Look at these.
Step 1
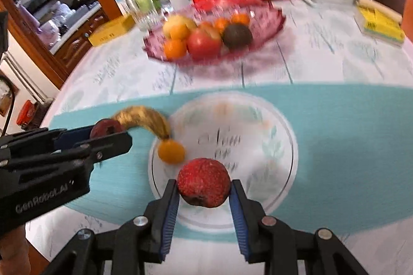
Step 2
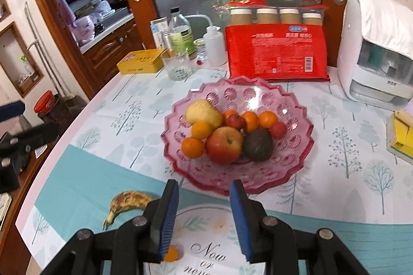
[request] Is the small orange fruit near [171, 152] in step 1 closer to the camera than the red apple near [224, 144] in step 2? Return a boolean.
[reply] True
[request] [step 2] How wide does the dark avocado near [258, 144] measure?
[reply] 56 mm.
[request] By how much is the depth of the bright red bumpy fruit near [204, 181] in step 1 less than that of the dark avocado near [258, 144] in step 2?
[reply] 213 mm.
